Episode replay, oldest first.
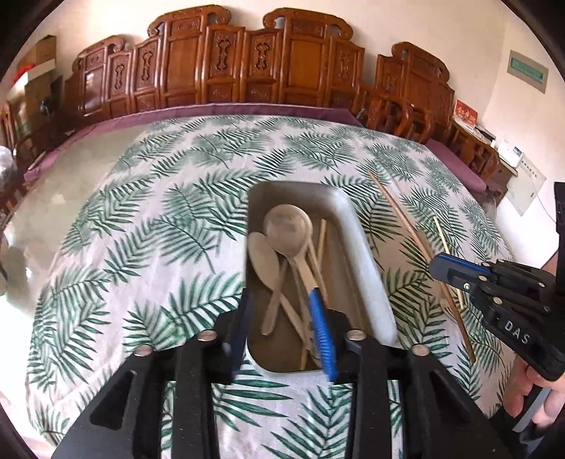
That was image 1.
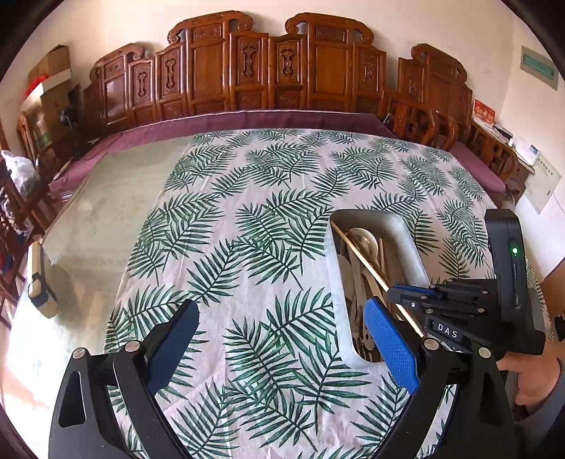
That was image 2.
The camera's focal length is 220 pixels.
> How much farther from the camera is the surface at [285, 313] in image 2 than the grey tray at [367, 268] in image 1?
5.6cm
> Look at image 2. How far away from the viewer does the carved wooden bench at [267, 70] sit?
93.2cm
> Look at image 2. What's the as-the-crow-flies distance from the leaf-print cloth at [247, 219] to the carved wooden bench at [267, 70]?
107.4cm
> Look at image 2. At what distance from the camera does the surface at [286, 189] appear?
40.4cm
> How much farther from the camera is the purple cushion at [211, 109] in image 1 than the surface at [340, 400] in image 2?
70.4cm
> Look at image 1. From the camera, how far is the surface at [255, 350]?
17.1cm
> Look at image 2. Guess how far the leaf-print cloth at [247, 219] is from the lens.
34.9cm
